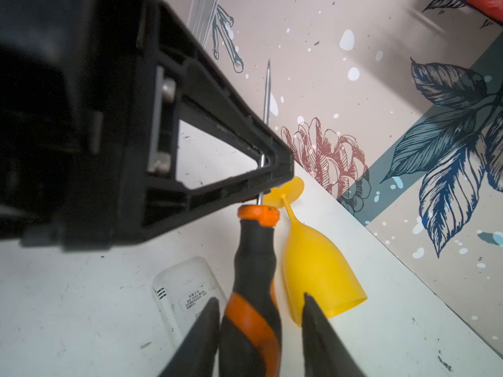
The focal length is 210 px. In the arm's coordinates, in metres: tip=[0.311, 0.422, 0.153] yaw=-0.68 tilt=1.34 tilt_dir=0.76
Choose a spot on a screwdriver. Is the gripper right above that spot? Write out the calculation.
Screwdriver: at (251, 327)
Going straight down, the gripper lands at: (259, 306)
Offset right in the picture ≈ -0.009 m
Offset up in the picture ≈ -0.011 m
Picture right, in the arm's axes = (cos(yaw), sin(yaw)) = (cos(-0.68), sin(-0.68)) = (0.778, -0.629)
Picture up, in the arm's axes = (-sin(yaw), cos(yaw)) = (0.629, 0.778)
Move = offset right × picture right + offset up × picture up = -0.009 × (0.778, -0.629) + (-0.011) × (0.629, 0.778) = (-0.014, -0.003) m
Target = tip + move = (0.311, 0.422) + (-0.014, -0.003) = (0.297, 0.419) m
Length of the move = √((-0.014)² + (-0.003)²) = 0.014 m
Lined up (within 0.02 m)? 0.014 < 0.02, so yes
